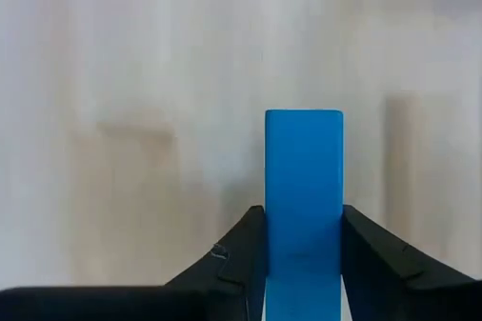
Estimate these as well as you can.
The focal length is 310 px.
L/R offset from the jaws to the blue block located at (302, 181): Left 3 mm.
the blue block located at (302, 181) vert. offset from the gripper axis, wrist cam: Up 20 mm.
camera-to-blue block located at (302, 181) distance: 91 mm.
